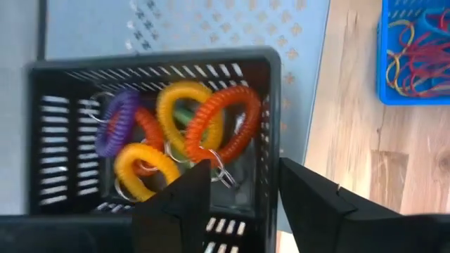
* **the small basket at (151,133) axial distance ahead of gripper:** 0.051 meters
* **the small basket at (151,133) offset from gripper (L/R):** left 0.063 meters
